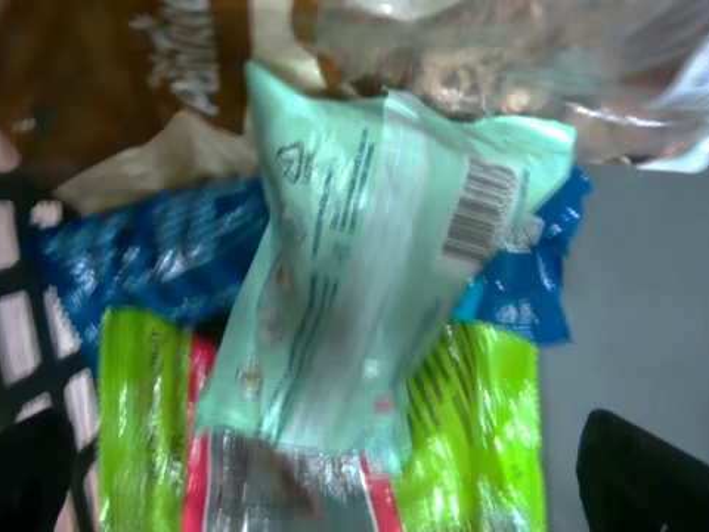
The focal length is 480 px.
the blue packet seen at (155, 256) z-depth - 16cm
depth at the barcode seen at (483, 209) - 12cm
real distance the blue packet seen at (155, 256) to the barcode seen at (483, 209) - 10cm
